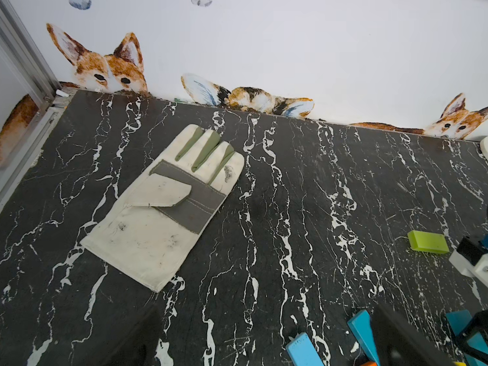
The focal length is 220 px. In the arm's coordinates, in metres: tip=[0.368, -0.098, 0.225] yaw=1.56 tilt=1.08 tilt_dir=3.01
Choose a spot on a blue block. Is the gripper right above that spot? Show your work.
Blue block: pixel (300, 349)
Spot straight below the gripper: (230, 339)
Offset right in the image: about 0.083 m
Offset up in the image: about -0.010 m
Image right, in the arm's axes = (cos(yaw), sin(yaw)) = (cos(1.56), sin(1.56)) = (0.011, 1.000)
Image up, in the arm's axes = (-sin(yaw), cos(yaw)) = (-1.000, 0.011)
Move = offset right * image right + offset up * image up = 0.083 * (0.011, 1.000) + (-0.010) * (-1.000, 0.011) = (0.011, 0.083) m
Goal = tip + move = (0.368, -0.098) + (0.011, 0.083) = (0.379, -0.015) m
Distance to move = sqrt(0.011^2 + 0.083^2) = 0.084 m
Lined up (within 0.02 m)? 0.084 >= 0.02, so no
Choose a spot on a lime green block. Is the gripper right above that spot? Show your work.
Lime green block: pixel (427, 241)
Spot straight below the gripper: (230, 339)
Offset right in the image: about 0.322 m
Offset up in the image: about 0.132 m
Image right, in the arm's axes = (cos(yaw), sin(yaw)) = (cos(1.56), sin(1.56)) = (0.011, 1.000)
Image up, in the arm's axes = (-sin(yaw), cos(yaw)) = (-1.000, 0.011)
Move = offset right * image right + offset up * image up = 0.322 * (0.011, 1.000) + 0.132 * (-1.000, 0.011) = (-0.128, 0.323) m
Goal = tip + move = (0.368, -0.098) + (-0.128, 0.323) = (0.240, 0.225) m
Distance to move = sqrt((-0.128)^2 + 0.323^2) = 0.347 m
Lined up (within 0.02 m)? 0.347 >= 0.02, so no
